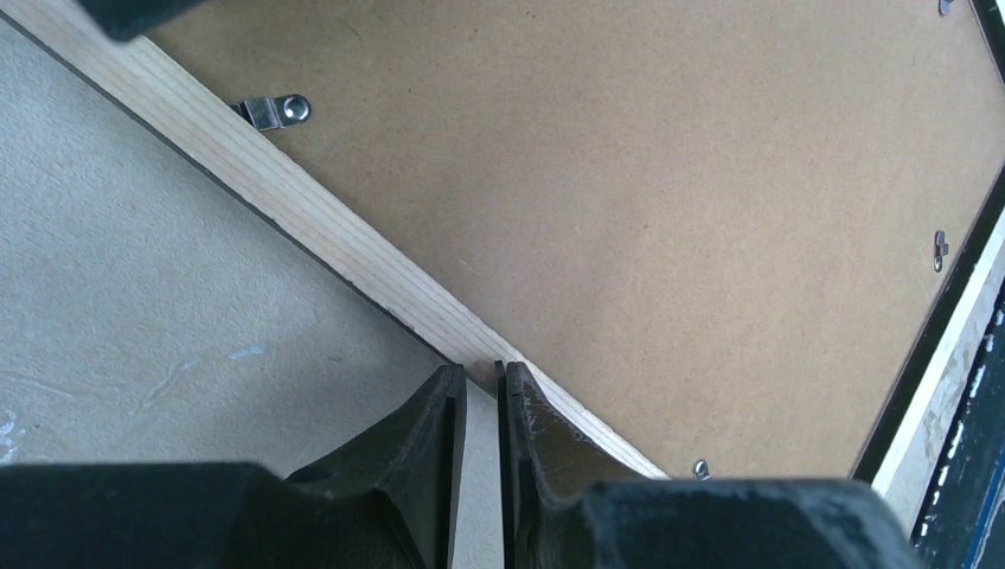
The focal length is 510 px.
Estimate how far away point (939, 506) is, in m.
0.315
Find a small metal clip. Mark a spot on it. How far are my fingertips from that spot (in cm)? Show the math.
Where the fingertips would meet: pixel (483, 376), depth: about 14.8 cm
Small metal clip: pixel (270, 113), depth: about 12.7 cm
Ahead = object depth - fingertip depth = 12.7 - 14.8 = -2.1 cm
Right of the fingertips: about -5.3 cm
Down from the fingertips: about -6.9 cm
Total distance = sqrt(ahead^2 + right^2 + down^2) = sqrt((-2.1)^2 + (-5.3)^2 + (-6.9)^2) = 9.0 cm
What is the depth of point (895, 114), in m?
0.253
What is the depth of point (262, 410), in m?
0.140
